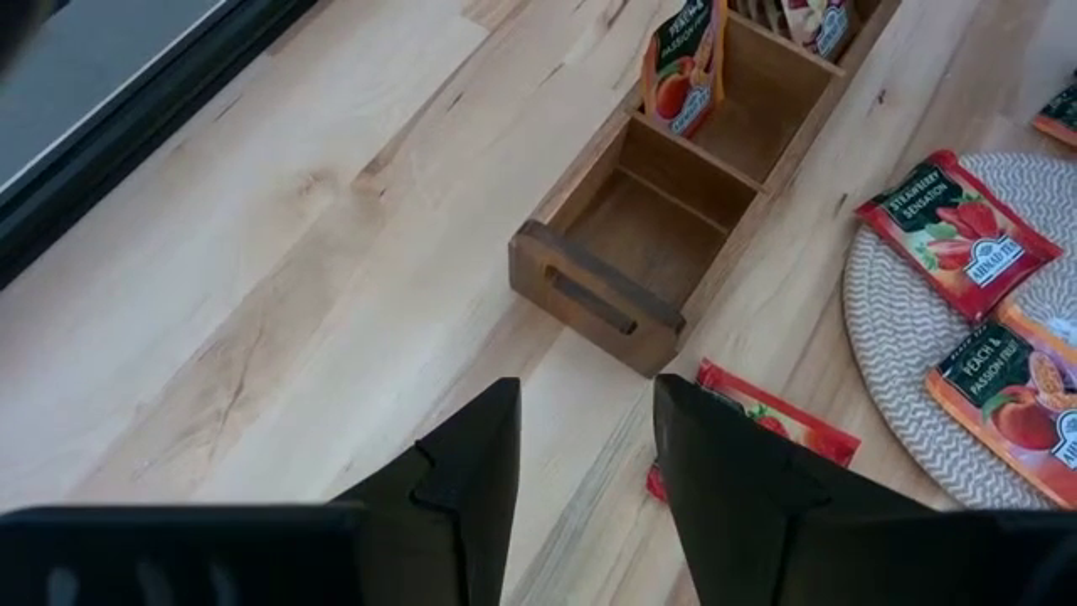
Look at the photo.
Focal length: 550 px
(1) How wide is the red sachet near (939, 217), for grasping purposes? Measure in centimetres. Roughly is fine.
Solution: 7 centimetres
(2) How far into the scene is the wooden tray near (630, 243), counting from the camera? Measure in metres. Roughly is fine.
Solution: 0.26 metres
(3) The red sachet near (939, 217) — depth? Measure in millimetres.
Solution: 262 millimetres
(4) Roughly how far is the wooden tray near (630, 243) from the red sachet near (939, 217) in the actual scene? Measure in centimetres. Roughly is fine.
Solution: 15 centimetres
